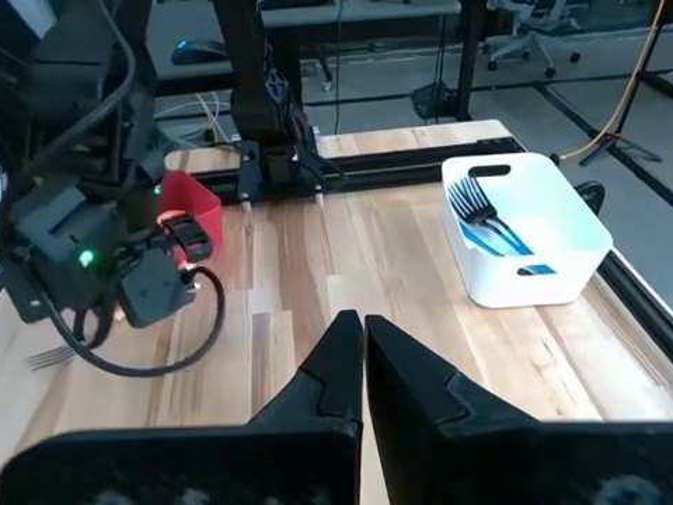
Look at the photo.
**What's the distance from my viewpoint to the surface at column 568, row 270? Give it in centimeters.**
It's roughly 46.2 cm from the lens.

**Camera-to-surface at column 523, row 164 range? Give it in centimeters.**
Estimated at 58.8 cm.

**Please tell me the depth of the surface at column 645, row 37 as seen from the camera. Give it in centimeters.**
Somewhere near 369.6 cm.

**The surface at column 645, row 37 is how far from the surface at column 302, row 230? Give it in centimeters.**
435.8 cm

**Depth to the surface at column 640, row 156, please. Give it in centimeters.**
It's about 237.5 cm away.

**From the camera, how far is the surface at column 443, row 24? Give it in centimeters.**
Its depth is about 96.4 cm.

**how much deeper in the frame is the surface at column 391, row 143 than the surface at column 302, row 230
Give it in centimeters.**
About 16.6 cm further away.

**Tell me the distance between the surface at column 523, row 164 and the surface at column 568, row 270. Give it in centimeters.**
Estimated: 18.2 cm.

